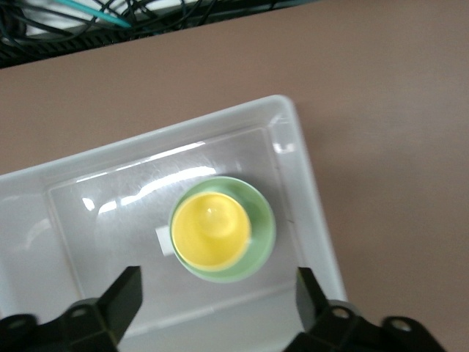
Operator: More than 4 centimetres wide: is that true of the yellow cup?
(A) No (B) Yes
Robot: (B) Yes
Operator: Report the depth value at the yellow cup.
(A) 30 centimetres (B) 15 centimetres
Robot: (A) 30 centimetres
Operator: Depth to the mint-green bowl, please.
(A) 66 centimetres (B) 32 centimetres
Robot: (B) 32 centimetres
